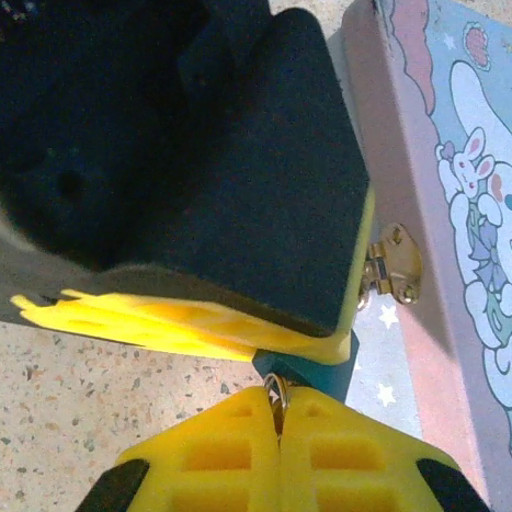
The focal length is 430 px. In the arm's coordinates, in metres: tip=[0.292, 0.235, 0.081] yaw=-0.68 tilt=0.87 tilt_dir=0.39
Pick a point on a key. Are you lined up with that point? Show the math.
Key: at (274, 389)
Going straight down, the gripper lands at: (181, 398)
Gap right in the picture ~ -0.005 m, ignoring height (the point only appears right of the landing spot because of the viewpoint)
Gap up in the picture ~ 0.004 m
Picture right, in the arm's axes = (cos(yaw), sin(yaw)) = (cos(-0.68), sin(-0.68)) = (0.778, -0.629)
Picture up, in the arm's axes = (-sin(yaw), cos(yaw)) = (0.629, 0.778)
Move = gap right * picture right + gap up * picture up = -0.005 * (0.778, -0.629) + 0.004 * (0.629, 0.778) = (-0.001, 0.006) m
Goal = tip + move = (0.292, 0.235) + (-0.001, 0.006) = (0.291, 0.241) m
Distance to move = sqrt((-0.001)**2 + 0.006**2) = 0.006 m
Lined up (within 0.02 m)? 0.006 < 0.02, so yes
